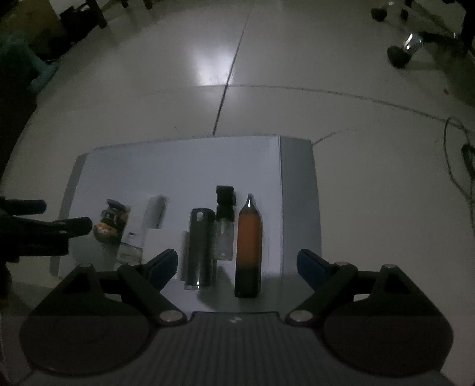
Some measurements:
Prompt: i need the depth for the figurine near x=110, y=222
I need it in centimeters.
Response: Roughly 27.3 centimeters from the viewpoint.

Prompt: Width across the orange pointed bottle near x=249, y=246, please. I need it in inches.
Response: Best guess: 1.1 inches.

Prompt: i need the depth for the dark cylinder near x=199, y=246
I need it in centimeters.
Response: Around 25.0 centimeters.

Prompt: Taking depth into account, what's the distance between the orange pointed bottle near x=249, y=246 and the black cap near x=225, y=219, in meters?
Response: ~0.047 meters

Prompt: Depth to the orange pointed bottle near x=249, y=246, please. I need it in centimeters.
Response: Roughly 24.7 centimeters.

